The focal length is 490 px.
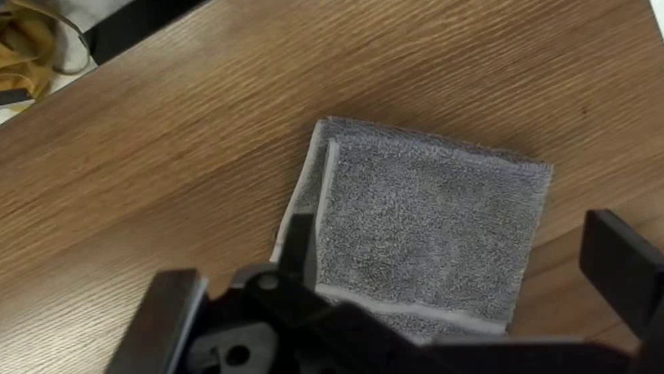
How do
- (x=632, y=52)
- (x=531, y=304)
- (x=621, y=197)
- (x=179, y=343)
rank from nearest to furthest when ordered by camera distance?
(x=179, y=343), (x=632, y=52), (x=621, y=197), (x=531, y=304)

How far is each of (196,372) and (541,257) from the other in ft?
1.17

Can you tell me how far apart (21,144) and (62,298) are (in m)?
0.14

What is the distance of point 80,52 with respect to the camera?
1113 mm

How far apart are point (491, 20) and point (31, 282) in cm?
43.3

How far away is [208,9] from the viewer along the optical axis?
1.186ft

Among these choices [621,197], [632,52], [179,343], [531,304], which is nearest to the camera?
[179,343]

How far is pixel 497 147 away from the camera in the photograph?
37.7 centimetres

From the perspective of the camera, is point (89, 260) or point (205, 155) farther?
point (89, 260)

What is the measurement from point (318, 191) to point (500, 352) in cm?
30.1

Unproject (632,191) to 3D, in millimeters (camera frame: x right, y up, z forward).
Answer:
(240, -3, 378)

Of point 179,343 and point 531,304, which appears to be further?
point 531,304

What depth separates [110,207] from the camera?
0.42m

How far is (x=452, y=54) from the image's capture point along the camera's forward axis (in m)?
0.36

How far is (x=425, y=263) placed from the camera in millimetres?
410

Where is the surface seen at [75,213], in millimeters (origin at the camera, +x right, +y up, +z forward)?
(-208, -22, 423)

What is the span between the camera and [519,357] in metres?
0.09

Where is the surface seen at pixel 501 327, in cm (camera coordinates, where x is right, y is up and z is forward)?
(14.6, -12.1, 41.7)

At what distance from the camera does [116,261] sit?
0.43 m

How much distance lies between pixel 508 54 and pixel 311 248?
10.93 inches

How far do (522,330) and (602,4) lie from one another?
10.75 inches

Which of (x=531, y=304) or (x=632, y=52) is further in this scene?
(x=531, y=304)

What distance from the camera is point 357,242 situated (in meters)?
0.41
